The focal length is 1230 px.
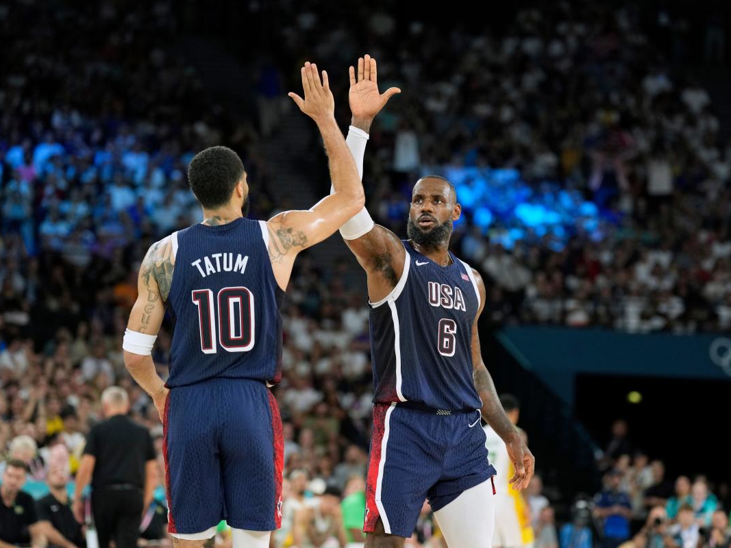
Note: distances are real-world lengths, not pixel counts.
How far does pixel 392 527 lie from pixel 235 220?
1878 millimetres

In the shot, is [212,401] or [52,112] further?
[52,112]

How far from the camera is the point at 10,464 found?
35.9 feet

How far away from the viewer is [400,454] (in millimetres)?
6616

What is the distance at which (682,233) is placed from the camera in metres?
23.7

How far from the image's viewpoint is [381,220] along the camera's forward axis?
22.2m

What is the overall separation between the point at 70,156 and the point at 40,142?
84cm

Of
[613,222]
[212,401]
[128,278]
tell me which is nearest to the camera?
[212,401]

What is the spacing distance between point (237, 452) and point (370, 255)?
1.52 m

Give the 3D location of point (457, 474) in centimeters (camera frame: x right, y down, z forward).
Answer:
(51, 110, 671)

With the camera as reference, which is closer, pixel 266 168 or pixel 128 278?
pixel 128 278

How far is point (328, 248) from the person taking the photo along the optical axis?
2393cm

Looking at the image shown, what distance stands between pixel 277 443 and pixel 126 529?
5.70 metres

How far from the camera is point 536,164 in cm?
2483

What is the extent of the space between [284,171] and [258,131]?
1422 millimetres

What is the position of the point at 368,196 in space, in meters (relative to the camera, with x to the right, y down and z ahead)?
(0.05, -1.46, 23.22)

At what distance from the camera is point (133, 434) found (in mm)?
10987

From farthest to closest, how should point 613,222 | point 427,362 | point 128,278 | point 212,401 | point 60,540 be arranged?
point 613,222 > point 128,278 > point 60,540 > point 427,362 > point 212,401

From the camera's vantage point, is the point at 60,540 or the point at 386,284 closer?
the point at 386,284

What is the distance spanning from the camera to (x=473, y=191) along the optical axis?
23.6 m

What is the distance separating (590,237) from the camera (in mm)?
23261

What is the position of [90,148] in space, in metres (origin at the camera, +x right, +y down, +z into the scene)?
(-4.75, -2.16, 21.25)

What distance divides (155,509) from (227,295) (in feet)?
25.1
